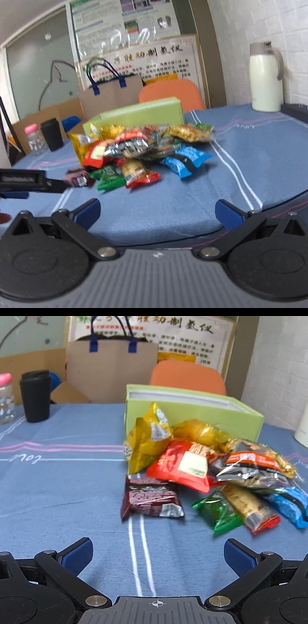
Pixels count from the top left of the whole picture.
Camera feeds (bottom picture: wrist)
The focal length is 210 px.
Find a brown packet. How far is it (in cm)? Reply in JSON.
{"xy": [150, 500], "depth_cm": 23.4}
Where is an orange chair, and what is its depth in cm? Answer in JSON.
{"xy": [187, 376], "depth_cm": 80.9}
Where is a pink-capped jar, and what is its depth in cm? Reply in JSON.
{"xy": [1, 399], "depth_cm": 38.0}
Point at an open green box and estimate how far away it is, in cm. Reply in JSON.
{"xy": [195, 413], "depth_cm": 36.1}
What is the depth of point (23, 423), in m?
0.425
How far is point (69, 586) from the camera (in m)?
0.067
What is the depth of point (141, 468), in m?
0.306
